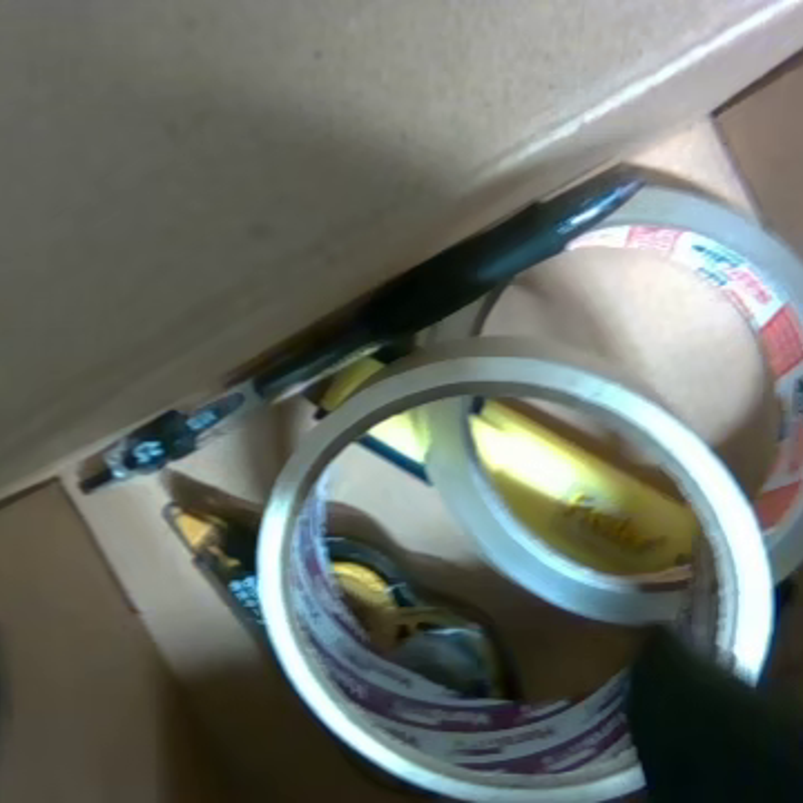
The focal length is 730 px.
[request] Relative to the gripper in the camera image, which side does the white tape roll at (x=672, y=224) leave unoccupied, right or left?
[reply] left
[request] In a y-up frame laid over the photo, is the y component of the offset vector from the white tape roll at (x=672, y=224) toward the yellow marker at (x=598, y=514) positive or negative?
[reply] negative
